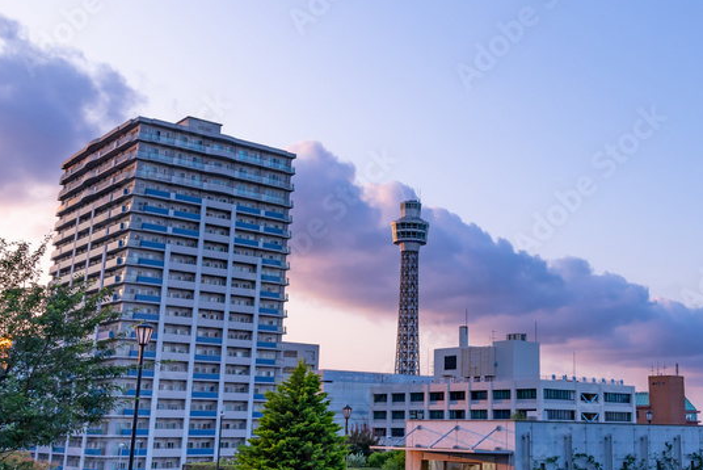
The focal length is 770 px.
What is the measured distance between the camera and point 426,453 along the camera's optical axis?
33.5m

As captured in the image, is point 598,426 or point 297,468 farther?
point 598,426

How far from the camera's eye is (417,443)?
109 ft

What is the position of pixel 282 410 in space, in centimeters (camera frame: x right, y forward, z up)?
(-181, 2171, -481)

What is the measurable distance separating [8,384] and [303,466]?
8.34m

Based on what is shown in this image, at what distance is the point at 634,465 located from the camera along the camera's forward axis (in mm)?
34839

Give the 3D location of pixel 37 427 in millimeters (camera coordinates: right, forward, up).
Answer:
(-5770, 15279, -3577)

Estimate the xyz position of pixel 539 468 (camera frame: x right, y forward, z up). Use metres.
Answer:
(7.83, 31.39, -9.62)

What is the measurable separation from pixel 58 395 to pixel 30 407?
2.78 ft

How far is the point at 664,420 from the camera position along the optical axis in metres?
48.2

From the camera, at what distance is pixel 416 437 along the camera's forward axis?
33.5 metres

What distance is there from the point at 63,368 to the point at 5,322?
4.50 ft

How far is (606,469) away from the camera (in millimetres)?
33749

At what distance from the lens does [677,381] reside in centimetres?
4701

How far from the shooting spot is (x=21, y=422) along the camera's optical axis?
1506cm

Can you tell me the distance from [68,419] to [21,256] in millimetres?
3354

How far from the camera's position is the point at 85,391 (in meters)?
16.2

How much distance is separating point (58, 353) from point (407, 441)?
67.8 feet

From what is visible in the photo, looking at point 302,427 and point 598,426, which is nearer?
point 302,427

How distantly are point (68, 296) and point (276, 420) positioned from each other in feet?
24.0
